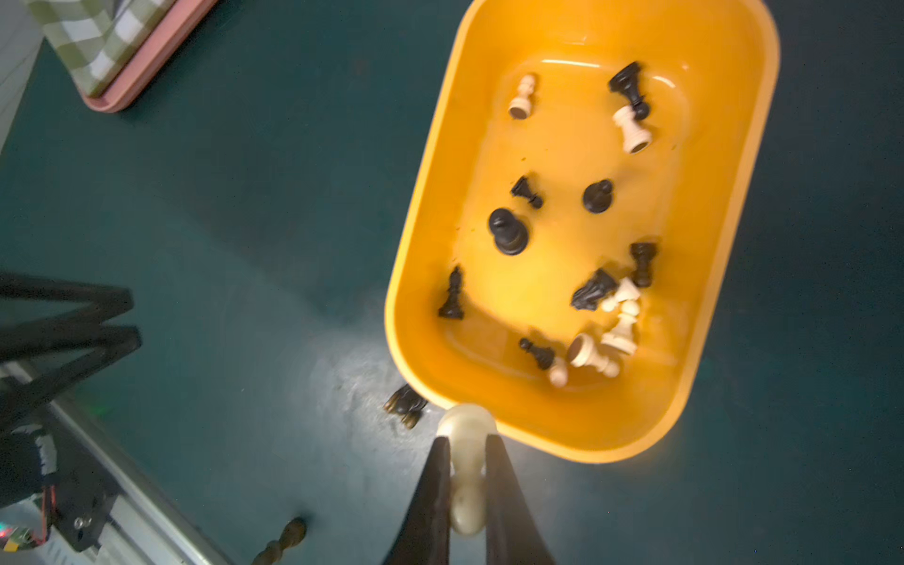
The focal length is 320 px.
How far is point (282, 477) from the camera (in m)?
0.279
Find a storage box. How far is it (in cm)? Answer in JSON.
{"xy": [405, 273], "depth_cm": 19.2}
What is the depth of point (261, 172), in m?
0.304
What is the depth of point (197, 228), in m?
0.317
